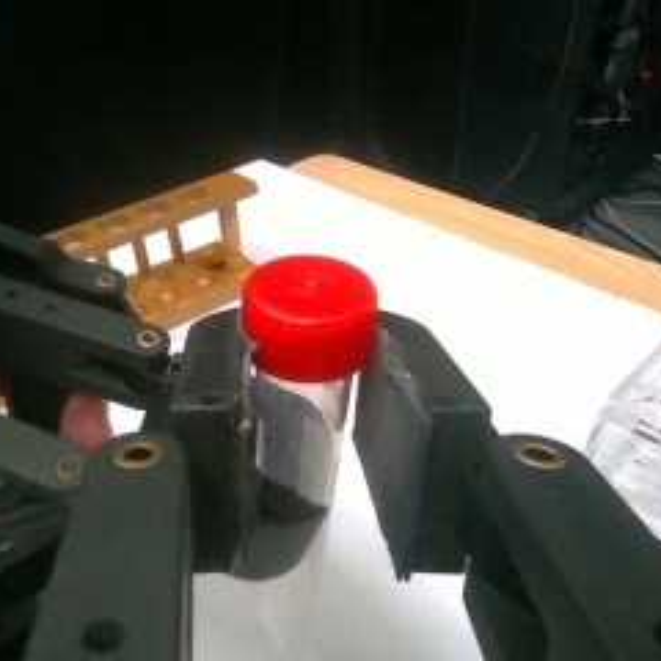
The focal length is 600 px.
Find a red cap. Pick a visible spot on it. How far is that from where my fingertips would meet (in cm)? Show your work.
Where the fingertips would meet: pixel (291, 363), depth ≈ 11.2 cm
Red cap: pixel (307, 296), depth ≈ 8.0 cm
Ahead = object depth - fingertip depth = 8.0 - 11.2 = -3.2 cm
Right of the fingertips ≈ 0.0 cm
Down from the fingertips ≈ -1.1 cm
Distance = √(ahead² + right² + down²) = √((-3.2)² + 0.0² + (-1.1)²) = 3.4 cm
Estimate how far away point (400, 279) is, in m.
0.459
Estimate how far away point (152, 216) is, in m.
0.397
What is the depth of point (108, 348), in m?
0.139
